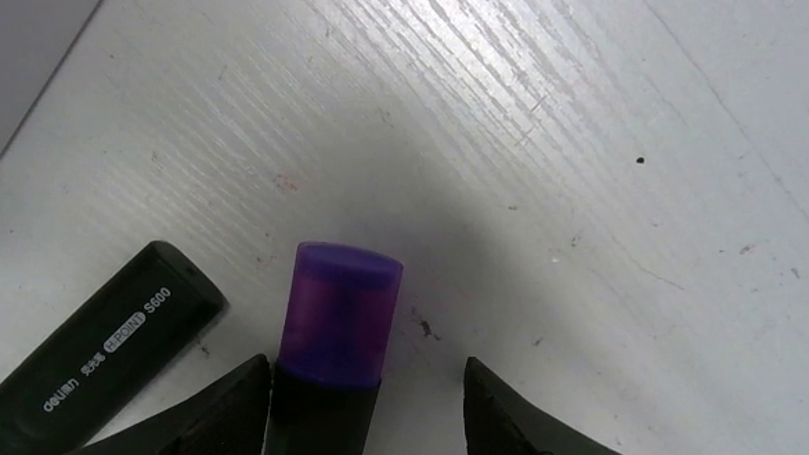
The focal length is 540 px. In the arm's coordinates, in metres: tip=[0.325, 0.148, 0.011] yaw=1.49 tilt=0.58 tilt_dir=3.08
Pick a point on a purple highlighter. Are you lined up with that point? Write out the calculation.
Purple highlighter: pixel (342, 300)
Spot straight below the gripper: (364, 369)
Error right in the picture: about -0.005 m
Error up in the picture: about 0.024 m
Picture right, in the arm's axes = (cos(yaw), sin(yaw)) = (cos(1.49), sin(1.49)) = (0.081, 0.997)
Picture up, in the arm's axes = (-sin(yaw), cos(yaw)) = (-0.997, 0.081)
Move = error right * picture right + error up * picture up = -0.005 * (0.081, 0.997) + 0.024 * (-0.997, 0.081) = (-0.024, -0.003) m
Target = tip + move = (0.325, 0.148) + (-0.024, -0.003) = (0.301, 0.145) m
Distance to move = sqrt((-0.024)^2 + (-0.003)^2) = 0.024 m
Lined up (within 0.02 m)? 0.024 >= 0.02, so no
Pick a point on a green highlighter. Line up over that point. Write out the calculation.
Green highlighter: pixel (148, 311)
Spot straight below the gripper: (364, 369)
Error right in the picture: about -0.054 m
Error up in the picture: about 0.019 m
Picture right, in the arm's axes = (cos(yaw), sin(yaw)) = (cos(1.49), sin(1.49)) = (0.081, 0.997)
Picture up, in the arm's axes = (-sin(yaw), cos(yaw)) = (-0.997, 0.081)
Move = error right * picture right + error up * picture up = -0.054 * (0.081, 0.997) + 0.019 * (-0.997, 0.081) = (-0.023, -0.052) m
Target = tip + move = (0.325, 0.148) + (-0.023, -0.052) = (0.302, 0.096) m
Distance to move = sqrt((-0.023)^2 + (-0.052)^2) = 0.057 m
Lined up before moving (within 0.02 m)? 0.057 >= 0.02, so no
